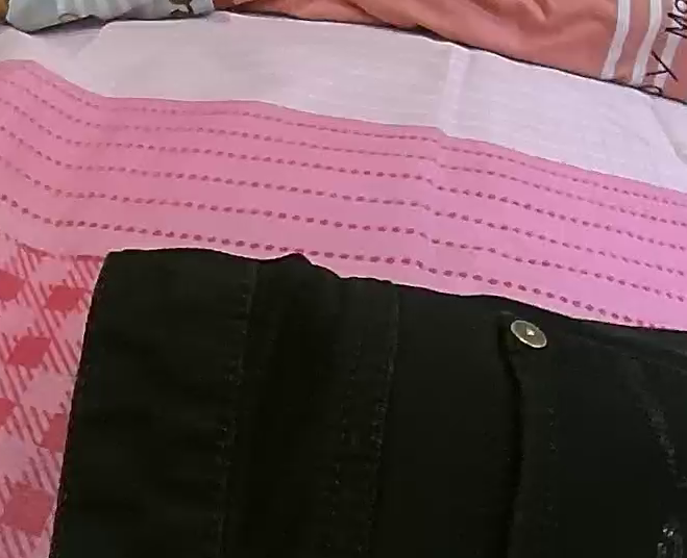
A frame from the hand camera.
Give a pixel on a pink bedsheet, and its distance along the optical axis in centimeters. Answer in JSON.
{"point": [290, 163], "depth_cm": 29.6}

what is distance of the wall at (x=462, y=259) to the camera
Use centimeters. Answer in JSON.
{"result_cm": null}

